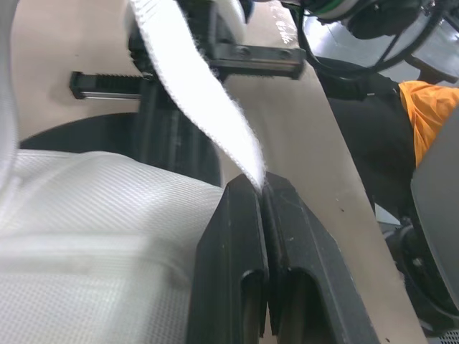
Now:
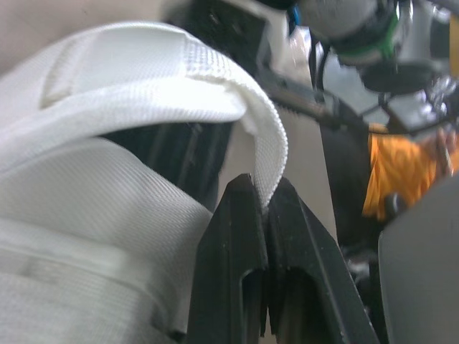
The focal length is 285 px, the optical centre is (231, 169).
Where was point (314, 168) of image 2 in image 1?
[322, 131]
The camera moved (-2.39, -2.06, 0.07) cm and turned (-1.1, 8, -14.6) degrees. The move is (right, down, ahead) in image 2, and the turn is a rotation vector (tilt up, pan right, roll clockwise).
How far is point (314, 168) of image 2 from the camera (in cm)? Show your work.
Same point in image 1: (322, 131)
Lens distortion: small
Corrected for the turn = (322, 131) rotated by (1.1, -8, 14.6) degrees = (287, 145)
Parallax in x = 287 - 314 = -27 px
Pixels from centre = 287 - 231 = 56 px
Depth = (focal length * move right - pixels from centre * move ahead) / parallax = (285 * (-2.39) - 56 * 0.07) / (-27) = (-681.15 - 3.92) / (-27) = -685.07 / (-27) = 25.4 cm
